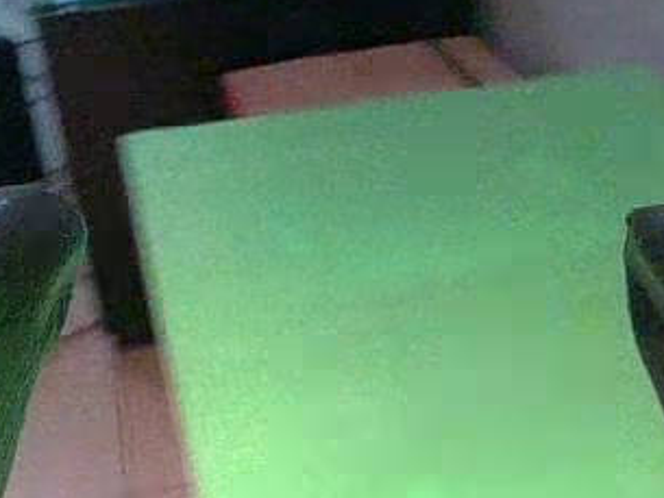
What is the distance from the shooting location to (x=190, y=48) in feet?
3.057

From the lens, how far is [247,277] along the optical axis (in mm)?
519

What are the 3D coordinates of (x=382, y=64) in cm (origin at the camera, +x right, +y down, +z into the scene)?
(5.4, -19.8, 94.8)

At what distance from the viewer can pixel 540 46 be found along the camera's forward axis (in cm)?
90.9

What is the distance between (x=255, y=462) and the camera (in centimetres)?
41.4

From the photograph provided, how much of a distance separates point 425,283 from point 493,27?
569 mm

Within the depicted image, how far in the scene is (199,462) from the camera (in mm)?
413

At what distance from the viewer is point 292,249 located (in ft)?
1.775

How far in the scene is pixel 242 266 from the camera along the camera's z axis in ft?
1.727

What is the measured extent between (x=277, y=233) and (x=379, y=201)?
76 millimetres

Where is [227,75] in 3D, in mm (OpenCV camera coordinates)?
(-115, -190, 958)

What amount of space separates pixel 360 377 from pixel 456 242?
0.129 metres

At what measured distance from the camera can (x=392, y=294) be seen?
0.509 meters

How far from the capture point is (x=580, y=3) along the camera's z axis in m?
0.833

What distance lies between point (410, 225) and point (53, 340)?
0.472 m

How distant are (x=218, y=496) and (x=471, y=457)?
115 mm

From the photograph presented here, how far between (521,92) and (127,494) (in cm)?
62.9

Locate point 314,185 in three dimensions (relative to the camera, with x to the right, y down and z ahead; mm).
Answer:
(-12, -42, 600)
